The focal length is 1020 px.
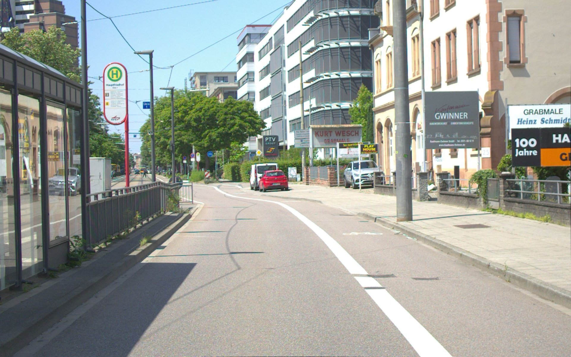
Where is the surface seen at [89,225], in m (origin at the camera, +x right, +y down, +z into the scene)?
(-2.92, 0.75, 15.30)

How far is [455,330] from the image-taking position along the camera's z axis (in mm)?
9477

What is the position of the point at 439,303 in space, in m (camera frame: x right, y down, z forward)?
(1.76, 1.44, 11.49)

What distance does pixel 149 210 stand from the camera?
23.8 meters

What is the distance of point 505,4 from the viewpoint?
39196 millimetres

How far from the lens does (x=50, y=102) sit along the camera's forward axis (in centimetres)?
1259

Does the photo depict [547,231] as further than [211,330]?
Yes

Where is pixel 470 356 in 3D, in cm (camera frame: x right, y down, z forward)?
(151, 145, 822)

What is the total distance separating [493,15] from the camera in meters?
40.0

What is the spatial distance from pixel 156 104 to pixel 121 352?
819 inches

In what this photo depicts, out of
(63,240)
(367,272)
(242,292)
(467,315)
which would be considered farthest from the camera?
(367,272)

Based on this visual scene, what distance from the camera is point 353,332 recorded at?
31.0 feet

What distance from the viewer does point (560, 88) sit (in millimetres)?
39403

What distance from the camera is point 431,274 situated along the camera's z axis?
47.8ft

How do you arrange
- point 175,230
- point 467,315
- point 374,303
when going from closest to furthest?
point 467,315 < point 374,303 < point 175,230

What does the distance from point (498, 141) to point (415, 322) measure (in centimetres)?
2978

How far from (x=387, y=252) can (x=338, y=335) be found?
29.3 ft

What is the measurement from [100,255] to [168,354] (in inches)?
302

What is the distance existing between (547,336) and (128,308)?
4483 mm

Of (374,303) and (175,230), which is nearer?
(374,303)

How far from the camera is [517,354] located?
8277 millimetres

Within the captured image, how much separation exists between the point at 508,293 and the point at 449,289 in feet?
2.55

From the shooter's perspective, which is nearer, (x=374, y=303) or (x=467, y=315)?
(x=467, y=315)
